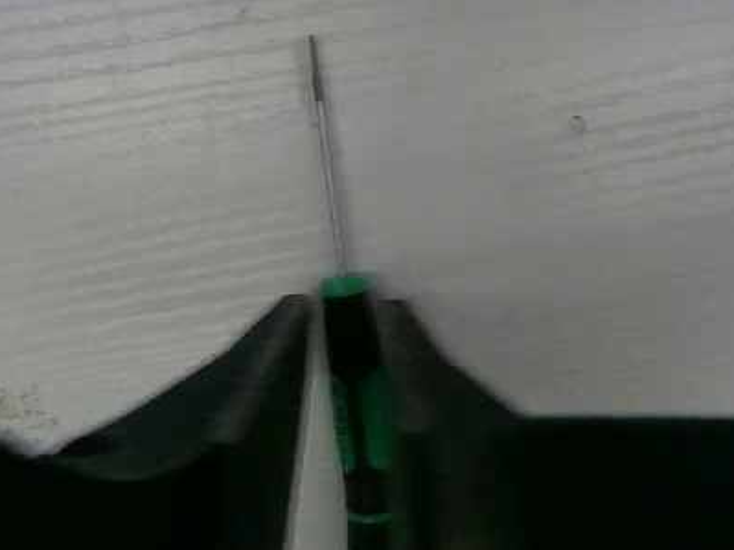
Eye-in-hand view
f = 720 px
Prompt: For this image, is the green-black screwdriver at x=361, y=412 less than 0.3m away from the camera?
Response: Yes.

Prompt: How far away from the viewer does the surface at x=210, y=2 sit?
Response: Looks like 0.14m.

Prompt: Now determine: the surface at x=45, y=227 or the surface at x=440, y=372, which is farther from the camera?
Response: The surface at x=45, y=227 is more distant.

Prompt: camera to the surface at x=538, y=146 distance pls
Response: That's 0.14m.

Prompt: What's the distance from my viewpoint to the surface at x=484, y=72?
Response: Maybe 0.14m.

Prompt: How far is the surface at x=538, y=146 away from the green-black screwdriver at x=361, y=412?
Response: Looks like 0.06m.

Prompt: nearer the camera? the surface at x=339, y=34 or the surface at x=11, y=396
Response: The surface at x=339, y=34, by the look of it.

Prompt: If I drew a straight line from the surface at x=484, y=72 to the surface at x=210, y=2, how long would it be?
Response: 0.06m or so.

